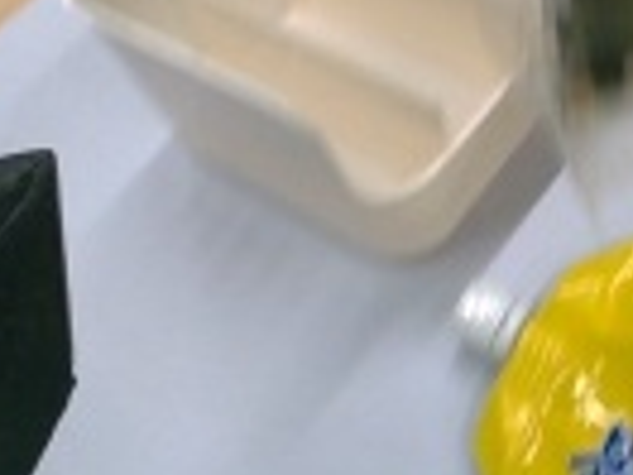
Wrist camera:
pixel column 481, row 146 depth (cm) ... 33.8
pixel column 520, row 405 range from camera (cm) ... 30.9
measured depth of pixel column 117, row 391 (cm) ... 36.3
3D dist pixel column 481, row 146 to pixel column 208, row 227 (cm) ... 11.1
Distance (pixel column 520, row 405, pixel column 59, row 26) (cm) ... 28.5
